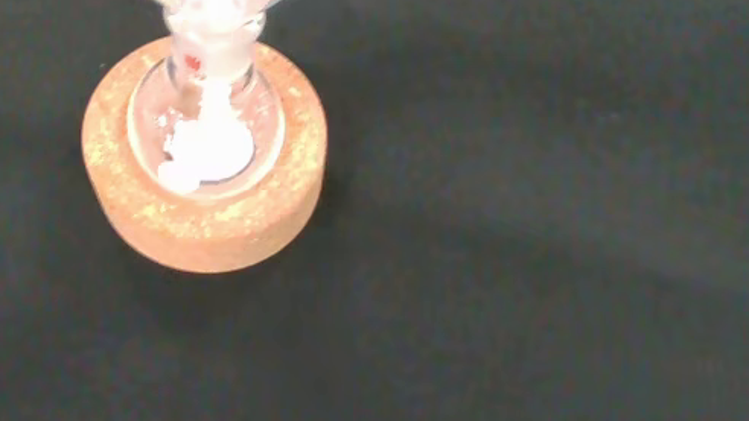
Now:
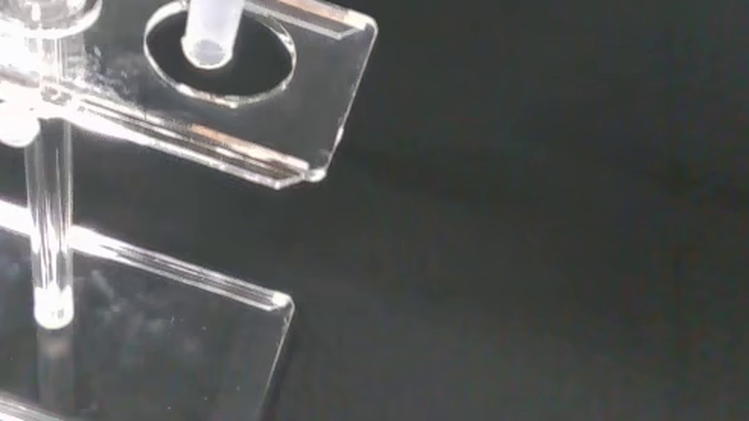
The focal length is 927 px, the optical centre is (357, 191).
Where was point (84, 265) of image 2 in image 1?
out of view
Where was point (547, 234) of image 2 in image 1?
out of view
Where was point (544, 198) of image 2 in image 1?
out of view
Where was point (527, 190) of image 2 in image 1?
out of view
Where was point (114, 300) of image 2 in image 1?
out of view
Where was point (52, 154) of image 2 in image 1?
out of view
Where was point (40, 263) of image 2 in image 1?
out of view
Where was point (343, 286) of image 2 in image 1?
out of view
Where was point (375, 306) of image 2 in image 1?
out of view
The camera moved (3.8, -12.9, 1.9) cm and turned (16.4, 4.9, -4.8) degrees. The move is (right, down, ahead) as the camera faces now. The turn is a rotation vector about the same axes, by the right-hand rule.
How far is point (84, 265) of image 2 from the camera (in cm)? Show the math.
Match in image 1: out of view, so can't triangulate
Depth by eye ≈ 44.1 cm
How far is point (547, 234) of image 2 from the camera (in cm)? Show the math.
Match in image 1: out of view, so can't triangulate
Depth by eye ≈ 52.6 cm
